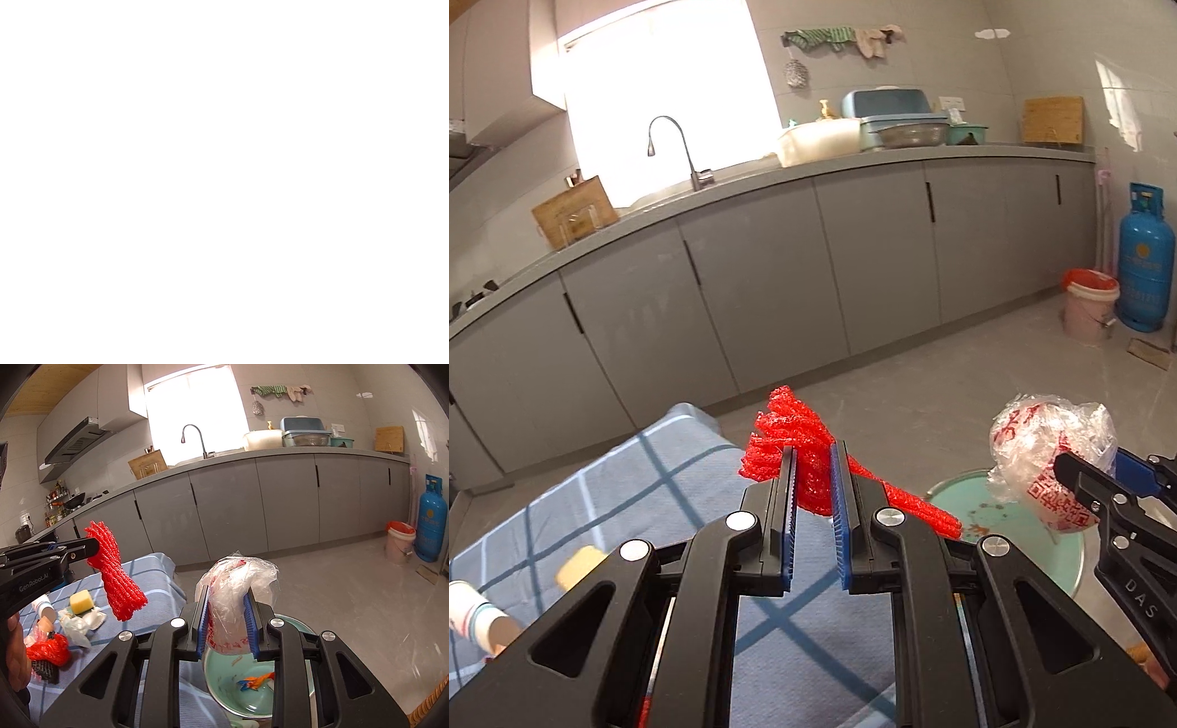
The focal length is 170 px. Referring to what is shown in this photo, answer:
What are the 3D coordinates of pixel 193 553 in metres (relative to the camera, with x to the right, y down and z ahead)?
(-0.227, 0.037, 1.245)

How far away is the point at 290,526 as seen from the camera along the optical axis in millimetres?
1126

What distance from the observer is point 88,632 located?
0.740 ft

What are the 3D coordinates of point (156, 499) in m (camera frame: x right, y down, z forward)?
(-0.462, -0.331, 1.081)

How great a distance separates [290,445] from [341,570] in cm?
95.6

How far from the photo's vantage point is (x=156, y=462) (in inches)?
53.36

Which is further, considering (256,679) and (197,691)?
(256,679)

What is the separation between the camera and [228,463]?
969mm

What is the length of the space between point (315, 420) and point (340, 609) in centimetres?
147.1

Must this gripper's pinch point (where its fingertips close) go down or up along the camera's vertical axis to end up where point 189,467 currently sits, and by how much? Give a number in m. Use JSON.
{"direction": "up", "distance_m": 0.536}

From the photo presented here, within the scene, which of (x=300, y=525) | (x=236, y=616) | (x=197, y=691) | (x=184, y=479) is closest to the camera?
(x=236, y=616)

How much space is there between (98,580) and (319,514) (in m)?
1.274

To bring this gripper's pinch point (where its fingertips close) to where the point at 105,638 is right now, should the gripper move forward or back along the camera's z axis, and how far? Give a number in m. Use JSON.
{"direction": "forward", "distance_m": 0.083}

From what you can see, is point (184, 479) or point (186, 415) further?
point (186, 415)

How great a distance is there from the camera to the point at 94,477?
150.9 centimetres

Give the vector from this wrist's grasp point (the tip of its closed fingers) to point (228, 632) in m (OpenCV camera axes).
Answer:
(0.001, 0.015, -0.032)

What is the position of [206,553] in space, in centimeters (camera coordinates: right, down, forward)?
(-13.3, 3.8, 124.4)

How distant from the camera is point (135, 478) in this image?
60.36 inches

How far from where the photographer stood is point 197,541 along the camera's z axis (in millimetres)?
1203

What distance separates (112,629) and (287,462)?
1144 millimetres

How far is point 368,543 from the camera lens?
1.111 m

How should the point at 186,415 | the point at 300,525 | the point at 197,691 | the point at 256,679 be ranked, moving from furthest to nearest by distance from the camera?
the point at 186,415
the point at 300,525
the point at 256,679
the point at 197,691

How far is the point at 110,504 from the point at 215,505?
32.49 inches

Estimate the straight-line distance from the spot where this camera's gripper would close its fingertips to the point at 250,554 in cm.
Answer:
112.3

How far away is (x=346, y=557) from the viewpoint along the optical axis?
1046mm

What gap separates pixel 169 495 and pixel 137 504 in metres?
0.265

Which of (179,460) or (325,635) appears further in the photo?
(179,460)
